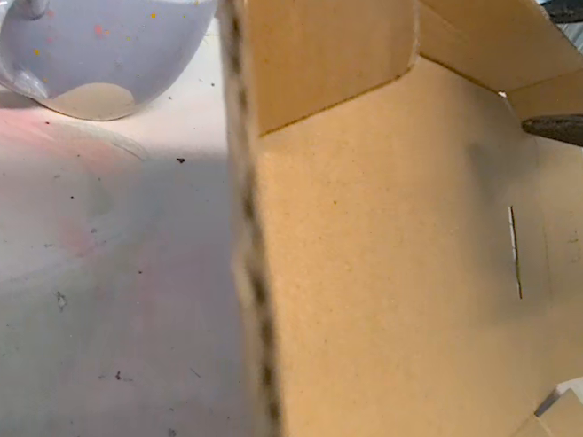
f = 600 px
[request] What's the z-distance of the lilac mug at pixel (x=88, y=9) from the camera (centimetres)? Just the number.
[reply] 25.1
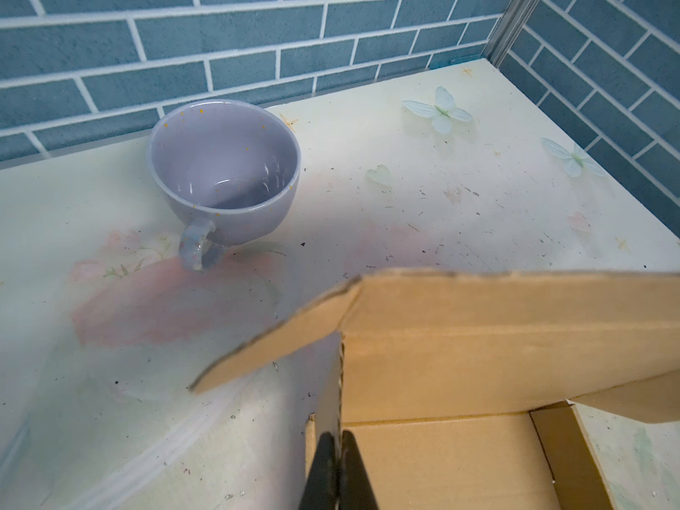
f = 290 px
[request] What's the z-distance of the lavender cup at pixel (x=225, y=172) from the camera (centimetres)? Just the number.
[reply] 30.3
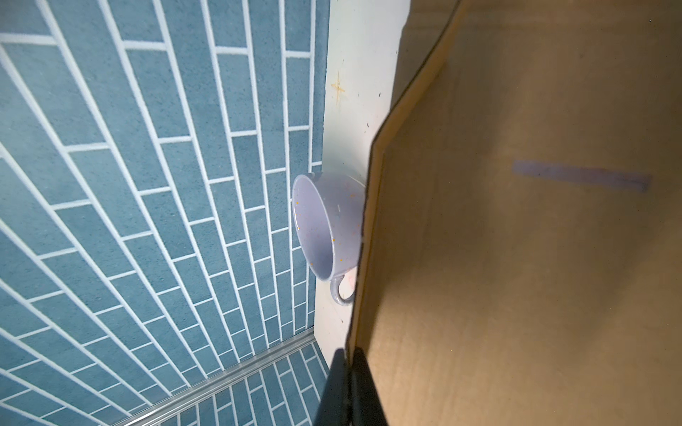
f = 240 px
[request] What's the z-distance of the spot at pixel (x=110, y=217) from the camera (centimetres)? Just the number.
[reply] 31.6
